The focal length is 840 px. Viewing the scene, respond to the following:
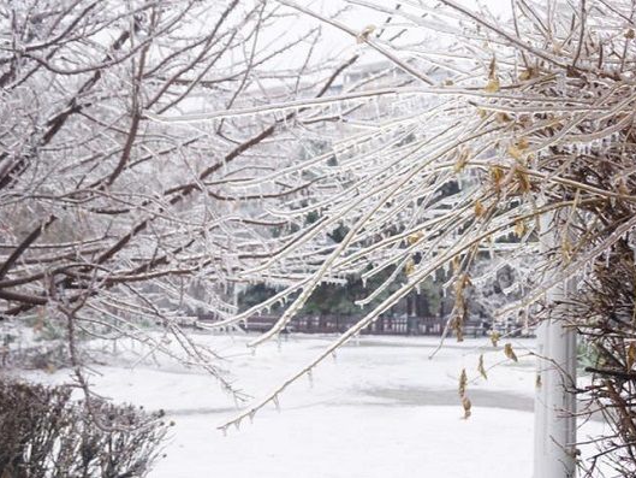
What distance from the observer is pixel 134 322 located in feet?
14.0

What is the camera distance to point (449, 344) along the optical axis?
20777 mm

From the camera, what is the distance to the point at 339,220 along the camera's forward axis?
1.45m

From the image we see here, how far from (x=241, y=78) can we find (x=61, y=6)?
2.57 ft

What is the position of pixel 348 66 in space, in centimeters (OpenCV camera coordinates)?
(12, -67, 326)

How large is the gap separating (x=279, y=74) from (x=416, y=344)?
19.8 metres

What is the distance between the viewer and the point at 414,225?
1.55 m

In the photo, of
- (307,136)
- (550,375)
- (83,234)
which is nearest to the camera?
(550,375)

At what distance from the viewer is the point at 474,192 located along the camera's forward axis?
1.51m

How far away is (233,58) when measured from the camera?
3855 mm

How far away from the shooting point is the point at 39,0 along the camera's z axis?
2940mm

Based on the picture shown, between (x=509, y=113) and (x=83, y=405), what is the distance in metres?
3.72

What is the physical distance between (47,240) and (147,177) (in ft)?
10.6

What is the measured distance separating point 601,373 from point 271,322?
20.1 m

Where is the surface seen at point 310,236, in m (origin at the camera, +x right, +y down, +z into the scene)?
(-0.01, 0.00, 1.35)

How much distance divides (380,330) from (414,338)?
87.3 inches

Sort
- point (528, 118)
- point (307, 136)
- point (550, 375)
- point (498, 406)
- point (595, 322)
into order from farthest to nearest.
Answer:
point (498, 406) > point (307, 136) > point (550, 375) > point (595, 322) > point (528, 118)

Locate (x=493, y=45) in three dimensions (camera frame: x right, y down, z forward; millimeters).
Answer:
(320, -353, 1516)

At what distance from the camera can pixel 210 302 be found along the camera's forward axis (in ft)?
13.0

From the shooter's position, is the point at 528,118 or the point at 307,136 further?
the point at 307,136

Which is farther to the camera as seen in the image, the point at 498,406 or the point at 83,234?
the point at 498,406

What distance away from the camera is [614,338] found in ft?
5.32

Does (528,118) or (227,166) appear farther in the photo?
(227,166)
